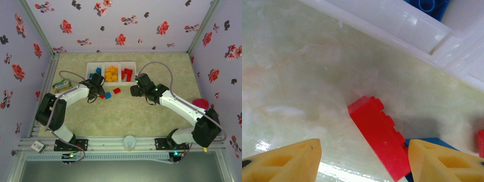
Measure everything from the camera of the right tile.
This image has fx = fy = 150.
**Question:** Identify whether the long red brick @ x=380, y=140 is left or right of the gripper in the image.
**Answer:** The answer is right.

